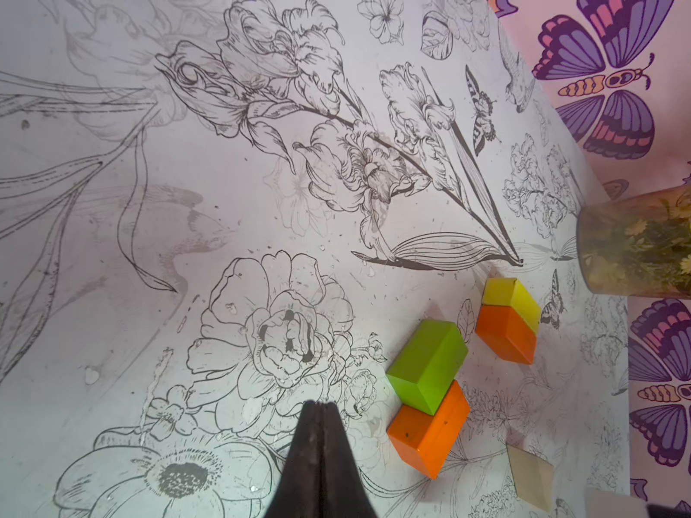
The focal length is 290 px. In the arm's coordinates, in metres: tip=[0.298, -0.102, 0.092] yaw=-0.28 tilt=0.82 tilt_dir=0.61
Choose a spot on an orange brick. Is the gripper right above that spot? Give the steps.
Orange brick: at (429, 430)
Going straight down, the gripper lands at: (238, 368)
Gap right in the image ≈ 0.127 m
Gap up in the image ≈ -0.050 m
Image right, in the arm's axes = (cos(yaw), sin(yaw)) = (cos(-0.28), sin(-0.28)) = (0.961, -0.276)
Image up, in the arm's axes = (-sin(yaw), cos(yaw)) = (0.276, 0.961)
Move = gap right * image right + gap up * image up = 0.127 * (0.961, -0.276) + (-0.050) * (0.276, 0.961) = (0.108, -0.083) m
Goal = tip + move = (0.298, -0.102) + (0.108, -0.083) = (0.406, -0.185) m
Distance to move = sqrt(0.108^2 + (-0.083)^2) = 0.136 m
Lined up (within 0.02 m)? 0.136 >= 0.02, so no
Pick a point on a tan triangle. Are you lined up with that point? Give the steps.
Tan triangle: at (530, 475)
Going straight down, the gripper lands at: (238, 368)
Gap right in the image ≈ 0.297 m
Gap up in the image ≈ -0.132 m
Image right, in the arm's axes = (cos(yaw), sin(yaw)) = (cos(-0.28), sin(-0.28)) = (0.961, -0.276)
Image up, in the arm's axes = (-sin(yaw), cos(yaw)) = (0.276, 0.961)
Move = gap right * image right + gap up * image up = 0.297 * (0.961, -0.276) + (-0.132) * (0.276, 0.961) = (0.249, -0.209) m
Goal = tip + move = (0.298, -0.102) + (0.249, -0.209) = (0.547, -0.311) m
Distance to move = sqrt(0.249^2 + (-0.209)^2) = 0.325 m
Lined up (within 0.02 m)? 0.325 >= 0.02, so no
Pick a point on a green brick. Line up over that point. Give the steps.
Green brick: at (426, 363)
Going straight down, the gripper lands at: (238, 368)
Gap right in the image ≈ 0.128 m
Gap up in the image ≈ -0.009 m
Image right, in the arm's axes = (cos(yaw), sin(yaw)) = (cos(-0.28), sin(-0.28)) = (0.961, -0.276)
Image up, in the arm's axes = (-sin(yaw), cos(yaw)) = (0.276, 0.961)
Move = gap right * image right + gap up * image up = 0.128 * (0.961, -0.276) + (-0.009) * (0.276, 0.961) = (0.121, -0.044) m
Goal = tip + move = (0.298, -0.102) + (0.121, -0.044) = (0.419, -0.146) m
Distance to move = sqrt(0.121^2 + (-0.044)^2) = 0.129 m
Lined up before the move (within 0.02 m)? 0.129 >= 0.02, so no
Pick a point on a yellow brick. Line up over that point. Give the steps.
Yellow brick: at (511, 296)
Going straight down, the gripper lands at: (238, 368)
Gap right in the image ≈ 0.257 m
Gap up in the image ≈ 0.036 m
Image right, in the arm's axes = (cos(yaw), sin(yaw)) = (cos(-0.28), sin(-0.28)) = (0.961, -0.276)
Image up, in the arm's axes = (-sin(yaw), cos(yaw)) = (0.276, 0.961)
Move = gap right * image right + gap up * image up = 0.257 * (0.961, -0.276) + 0.036 * (0.276, 0.961) = (0.257, -0.036) m
Goal = tip + move = (0.298, -0.102) + (0.257, -0.036) = (0.555, -0.138) m
Distance to move = sqrt(0.257^2 + (-0.036)^2) = 0.260 m
Lined up before the move (within 0.02 m)? 0.260 >= 0.02, so no
